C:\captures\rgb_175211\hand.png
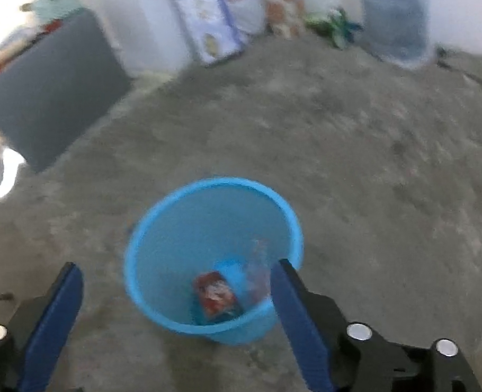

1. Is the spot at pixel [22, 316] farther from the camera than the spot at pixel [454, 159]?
nope
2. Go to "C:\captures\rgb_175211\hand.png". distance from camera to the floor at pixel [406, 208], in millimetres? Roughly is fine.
677mm
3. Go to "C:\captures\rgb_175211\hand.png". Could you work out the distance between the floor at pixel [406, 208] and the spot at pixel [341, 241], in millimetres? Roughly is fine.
177mm
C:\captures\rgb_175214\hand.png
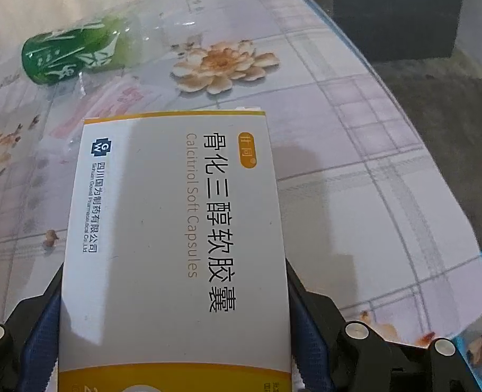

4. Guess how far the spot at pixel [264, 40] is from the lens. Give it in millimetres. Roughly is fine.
359mm
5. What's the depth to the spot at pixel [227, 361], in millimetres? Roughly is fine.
89mm
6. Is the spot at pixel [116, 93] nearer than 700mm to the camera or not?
yep
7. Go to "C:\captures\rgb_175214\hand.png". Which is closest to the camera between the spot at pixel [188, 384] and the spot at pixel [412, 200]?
the spot at pixel [188, 384]
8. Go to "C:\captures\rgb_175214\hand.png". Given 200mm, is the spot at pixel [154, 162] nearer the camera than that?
yep
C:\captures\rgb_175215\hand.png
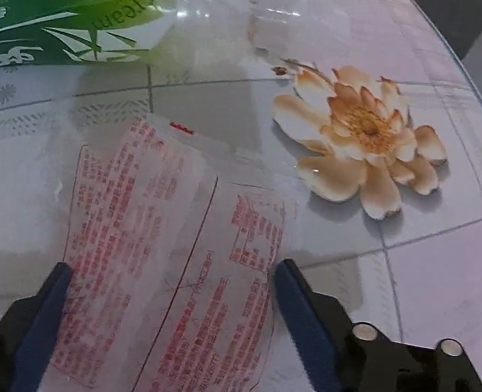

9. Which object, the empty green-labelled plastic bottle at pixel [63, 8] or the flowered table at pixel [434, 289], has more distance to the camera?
the flowered table
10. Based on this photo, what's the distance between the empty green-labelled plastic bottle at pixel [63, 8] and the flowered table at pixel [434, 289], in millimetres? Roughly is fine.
212mm
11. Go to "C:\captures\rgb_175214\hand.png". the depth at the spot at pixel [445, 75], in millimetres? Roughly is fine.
977mm
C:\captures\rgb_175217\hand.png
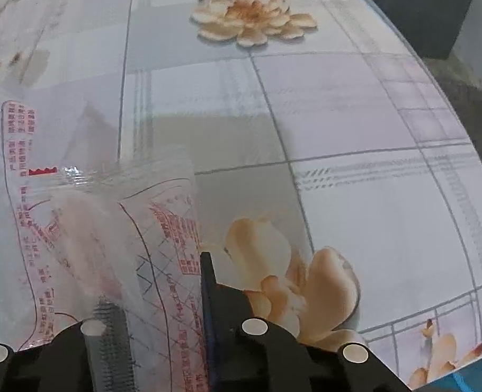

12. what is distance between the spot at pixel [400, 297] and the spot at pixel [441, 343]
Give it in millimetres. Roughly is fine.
40mm
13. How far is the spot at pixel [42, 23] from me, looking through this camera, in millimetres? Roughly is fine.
269mm
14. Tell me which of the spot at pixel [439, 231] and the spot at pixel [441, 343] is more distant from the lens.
the spot at pixel [439, 231]
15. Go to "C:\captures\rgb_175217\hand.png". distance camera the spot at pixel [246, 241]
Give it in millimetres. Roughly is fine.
170mm
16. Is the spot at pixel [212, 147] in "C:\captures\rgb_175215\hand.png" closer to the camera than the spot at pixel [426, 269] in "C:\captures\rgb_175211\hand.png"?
yep
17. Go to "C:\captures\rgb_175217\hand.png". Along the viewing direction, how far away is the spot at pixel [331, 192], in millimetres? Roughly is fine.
188mm
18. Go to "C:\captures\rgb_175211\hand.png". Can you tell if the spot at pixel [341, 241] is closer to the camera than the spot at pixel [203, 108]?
yep
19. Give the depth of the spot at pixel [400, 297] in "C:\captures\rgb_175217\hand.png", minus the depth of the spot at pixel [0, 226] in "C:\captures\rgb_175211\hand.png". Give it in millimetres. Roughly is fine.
-746mm
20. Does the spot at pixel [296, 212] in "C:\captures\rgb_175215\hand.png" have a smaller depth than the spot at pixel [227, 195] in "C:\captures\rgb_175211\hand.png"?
yep
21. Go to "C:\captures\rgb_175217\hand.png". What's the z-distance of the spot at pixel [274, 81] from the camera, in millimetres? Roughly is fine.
232mm
